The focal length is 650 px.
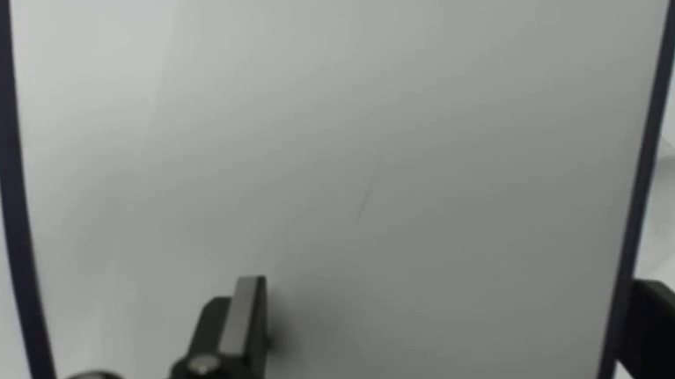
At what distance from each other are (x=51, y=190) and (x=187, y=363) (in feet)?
0.38

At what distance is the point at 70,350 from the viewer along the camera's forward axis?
0.20m

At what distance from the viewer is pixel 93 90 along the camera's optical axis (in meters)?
0.21

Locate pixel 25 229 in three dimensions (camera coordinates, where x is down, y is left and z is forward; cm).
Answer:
(1.2, 9.8, 19.9)

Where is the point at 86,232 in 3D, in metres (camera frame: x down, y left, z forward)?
(0.014, 0.082, 0.207)

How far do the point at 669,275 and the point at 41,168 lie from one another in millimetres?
232

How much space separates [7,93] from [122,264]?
6.4 centimetres

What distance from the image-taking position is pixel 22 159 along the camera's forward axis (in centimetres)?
20.0

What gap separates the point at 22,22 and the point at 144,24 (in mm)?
37

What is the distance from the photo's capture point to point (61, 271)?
0.20 m

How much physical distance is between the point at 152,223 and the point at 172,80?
0.05m

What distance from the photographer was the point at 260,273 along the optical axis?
178 mm

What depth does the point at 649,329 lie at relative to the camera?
148 mm

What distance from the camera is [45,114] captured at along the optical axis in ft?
0.67

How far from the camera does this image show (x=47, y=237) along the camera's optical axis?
0.20 meters

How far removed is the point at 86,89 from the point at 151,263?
0.06 m

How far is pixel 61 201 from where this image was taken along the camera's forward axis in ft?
0.67

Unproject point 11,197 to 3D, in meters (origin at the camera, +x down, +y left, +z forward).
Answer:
(0.002, 0.102, 0.198)
